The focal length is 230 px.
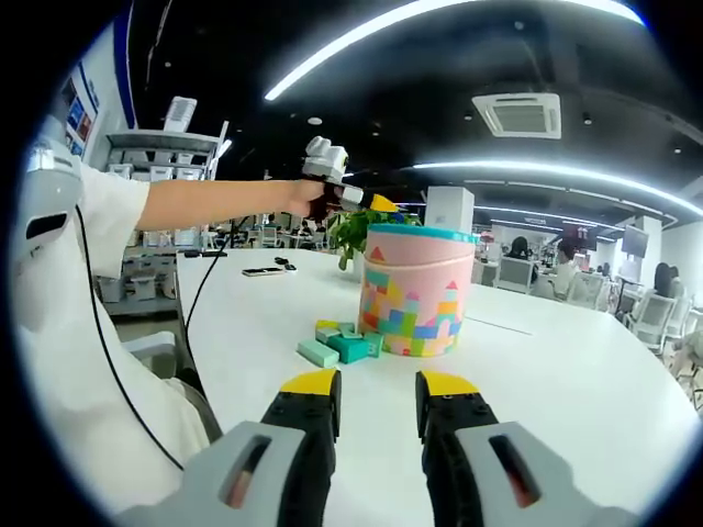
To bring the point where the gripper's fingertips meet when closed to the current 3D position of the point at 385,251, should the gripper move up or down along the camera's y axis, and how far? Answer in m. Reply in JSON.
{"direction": "up", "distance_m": 0.079}

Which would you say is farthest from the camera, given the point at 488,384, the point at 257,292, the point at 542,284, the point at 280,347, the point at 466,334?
the point at 542,284

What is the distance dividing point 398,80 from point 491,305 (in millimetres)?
2503

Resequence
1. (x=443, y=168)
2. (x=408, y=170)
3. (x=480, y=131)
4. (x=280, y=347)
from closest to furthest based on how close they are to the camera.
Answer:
(x=280, y=347)
(x=480, y=131)
(x=443, y=168)
(x=408, y=170)

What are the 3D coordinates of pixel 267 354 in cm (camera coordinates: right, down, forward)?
(-15.1, 12.7, 29.9)

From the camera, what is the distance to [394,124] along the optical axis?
2918mm

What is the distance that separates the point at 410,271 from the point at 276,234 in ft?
21.116

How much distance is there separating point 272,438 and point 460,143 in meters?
3.900

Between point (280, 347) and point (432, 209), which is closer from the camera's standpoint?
point (280, 347)

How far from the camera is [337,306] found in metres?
0.566

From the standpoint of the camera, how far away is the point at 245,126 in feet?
9.892

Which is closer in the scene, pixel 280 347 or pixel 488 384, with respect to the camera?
pixel 488 384

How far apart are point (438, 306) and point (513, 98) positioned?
240.0 centimetres

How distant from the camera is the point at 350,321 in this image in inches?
18.91

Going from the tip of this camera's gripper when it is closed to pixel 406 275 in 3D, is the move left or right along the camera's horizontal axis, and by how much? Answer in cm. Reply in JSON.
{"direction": "right", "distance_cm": 4.3}

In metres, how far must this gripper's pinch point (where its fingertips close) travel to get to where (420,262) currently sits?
0.215

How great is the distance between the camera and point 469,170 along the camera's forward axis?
4295 millimetres

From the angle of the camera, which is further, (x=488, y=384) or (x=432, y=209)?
(x=432, y=209)

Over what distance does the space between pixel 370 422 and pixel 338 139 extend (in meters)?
4.275

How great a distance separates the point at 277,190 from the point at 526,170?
488.1 centimetres

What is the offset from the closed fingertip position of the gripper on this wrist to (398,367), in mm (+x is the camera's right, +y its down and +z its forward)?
(30, 90, 185)

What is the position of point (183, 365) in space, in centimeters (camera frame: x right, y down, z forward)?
(-38.4, 20.1, 32.8)

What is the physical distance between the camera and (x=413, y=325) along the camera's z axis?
339 mm

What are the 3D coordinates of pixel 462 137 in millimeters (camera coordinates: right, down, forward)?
(1399, -1957, 2870)

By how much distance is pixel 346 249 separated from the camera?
0.874 meters

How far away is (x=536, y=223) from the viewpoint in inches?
189.06

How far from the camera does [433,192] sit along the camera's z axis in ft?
16.585
